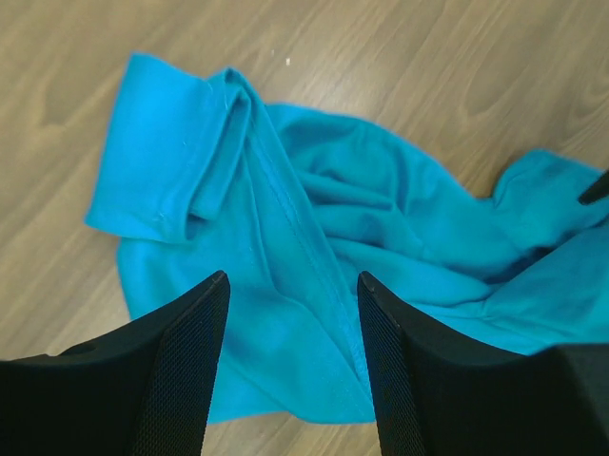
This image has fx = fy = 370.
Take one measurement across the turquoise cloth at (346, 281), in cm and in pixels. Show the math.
Real span: about 18.7 cm
Edges: (310, 420), (386, 131)
Span in the image = sqrt((386 - 310)^2 + (420 - 131)^2) = 299 px
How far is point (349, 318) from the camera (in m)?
0.221
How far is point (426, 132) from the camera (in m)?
0.257
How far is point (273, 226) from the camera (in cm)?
21.0
